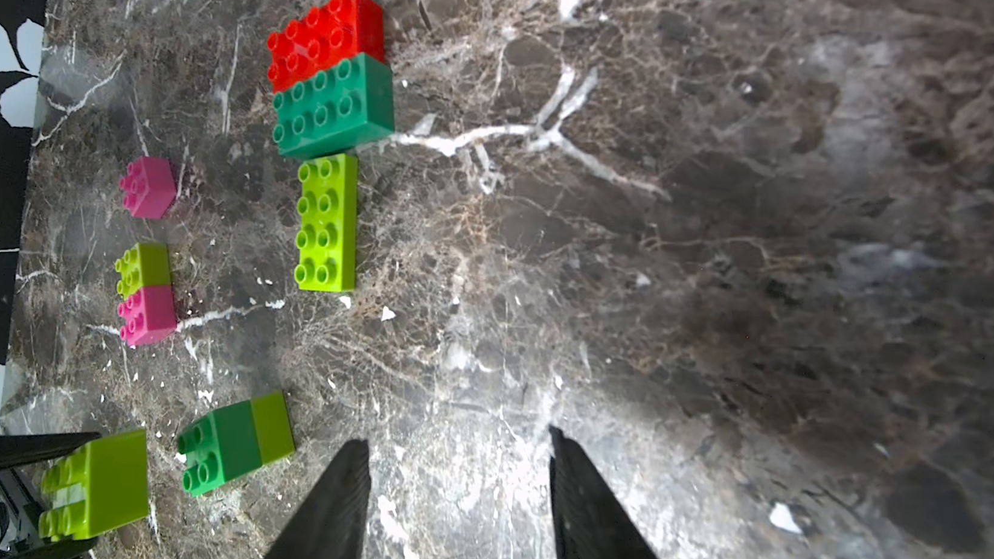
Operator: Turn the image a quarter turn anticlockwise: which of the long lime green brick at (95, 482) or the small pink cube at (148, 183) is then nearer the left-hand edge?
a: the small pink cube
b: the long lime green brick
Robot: a: the small pink cube
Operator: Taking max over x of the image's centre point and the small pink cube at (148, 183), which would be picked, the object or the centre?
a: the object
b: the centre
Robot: b: the centre
